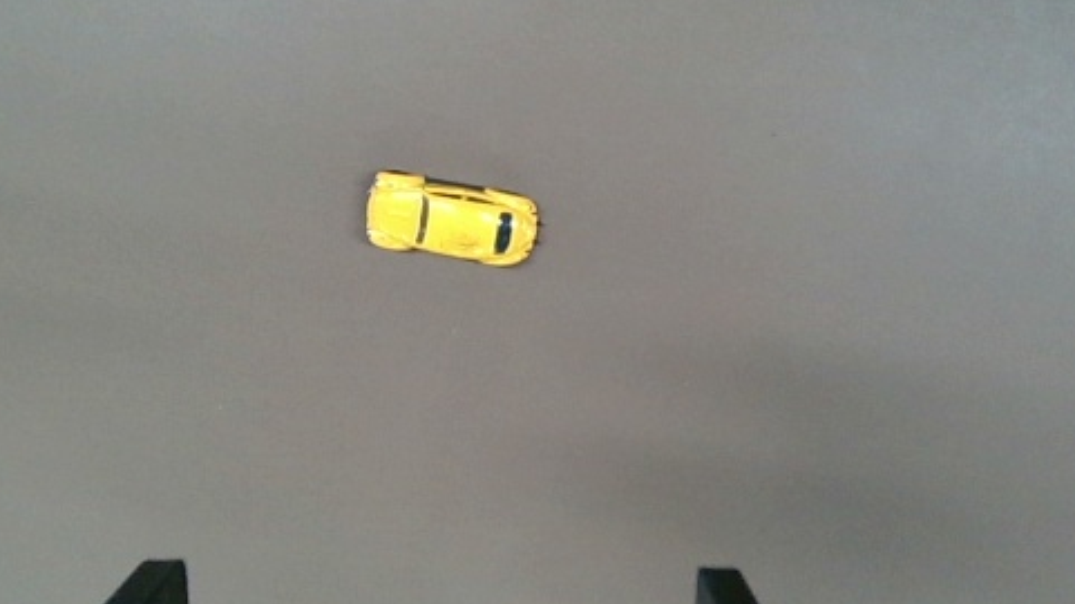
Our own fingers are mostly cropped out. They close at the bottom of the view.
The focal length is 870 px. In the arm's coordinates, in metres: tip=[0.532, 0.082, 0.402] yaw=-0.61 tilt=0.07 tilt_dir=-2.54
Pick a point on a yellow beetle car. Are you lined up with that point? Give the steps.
Yellow beetle car: at (472, 222)
Where the gripper would land: (496, 257)
Error right in the picture ≈ -0.014 m
Error up in the picture ≈ 0.022 m
Picture right, in the arm's axes = (cos(yaw), sin(yaw)) = (cos(-0.61), sin(-0.61)) = (0.820, -0.573)
Picture up, in the arm's axes = (-sin(yaw), cos(yaw)) = (0.573, 0.820)
Move = error right × picture right + error up × picture up = -0.014 × (0.820, -0.573) + 0.022 × (0.573, 0.820) = (0.001, 0.026) m
New position = tip + move = (0.532, 0.082) + (0.001, 0.026) = (0.533, 0.108) m
Length of the move = √(0.001² + 0.026²) = 0.026 m
Lined up (within 0.02 m)? 0.026 ≥ 0.02, so no
